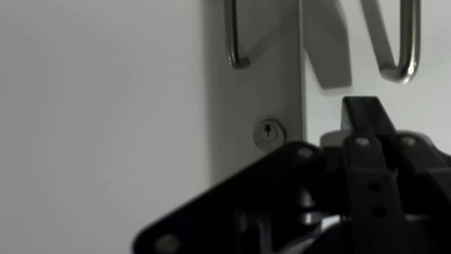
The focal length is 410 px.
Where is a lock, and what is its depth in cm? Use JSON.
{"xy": [268, 133], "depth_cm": 29.1}
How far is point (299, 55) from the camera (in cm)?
28.1
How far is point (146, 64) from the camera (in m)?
0.297
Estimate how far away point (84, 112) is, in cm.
31.0
